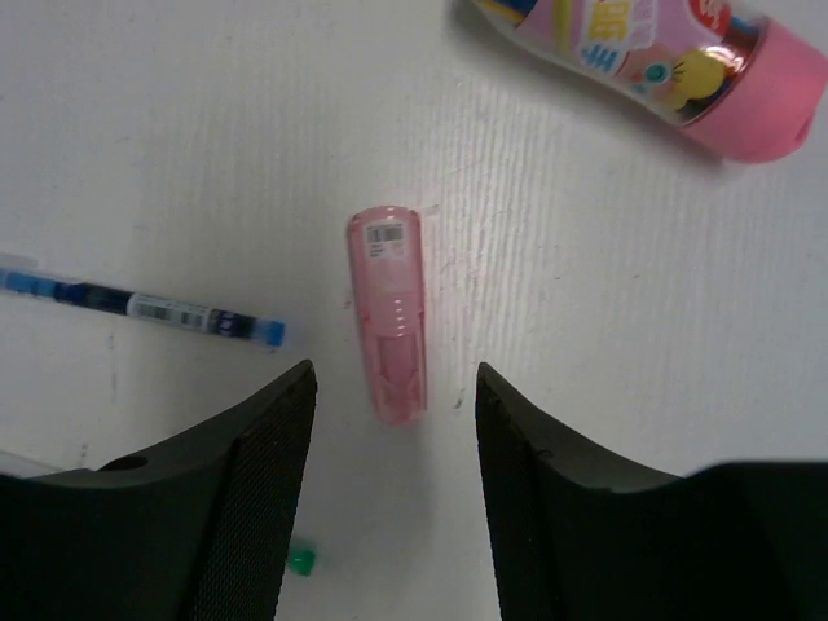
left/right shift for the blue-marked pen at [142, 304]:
left by 10 cm
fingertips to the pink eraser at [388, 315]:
5 cm
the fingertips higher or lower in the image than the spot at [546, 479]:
higher
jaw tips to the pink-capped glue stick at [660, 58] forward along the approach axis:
9 cm
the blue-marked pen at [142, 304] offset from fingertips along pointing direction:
4 cm
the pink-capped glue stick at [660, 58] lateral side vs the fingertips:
right
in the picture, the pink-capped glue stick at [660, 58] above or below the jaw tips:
above
